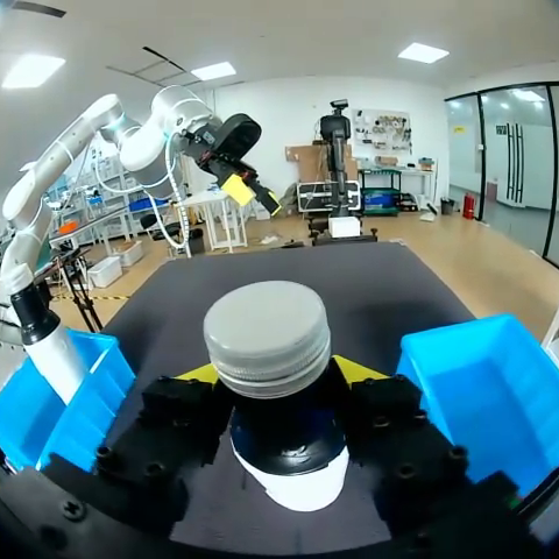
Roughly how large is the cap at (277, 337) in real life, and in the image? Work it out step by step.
Actual size ≈ 4.3 cm
Edge pixels: (208, 352), (327, 328)
Size in pixels = √((327 - 208)² + (352 - 328)²) = 121 px
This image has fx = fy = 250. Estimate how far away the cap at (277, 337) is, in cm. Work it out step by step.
Depth = focal length · actual size / size in pixels = 250 · 4.3 / 121 = 8.9 cm
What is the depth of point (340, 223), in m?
2.421
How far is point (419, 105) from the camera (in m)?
3.369
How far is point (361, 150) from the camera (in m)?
3.848
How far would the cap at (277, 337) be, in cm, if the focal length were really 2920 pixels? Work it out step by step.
Depth = focal length · actual size / size in pixels = 2920 · 4.3 / 121 = 103.8 cm
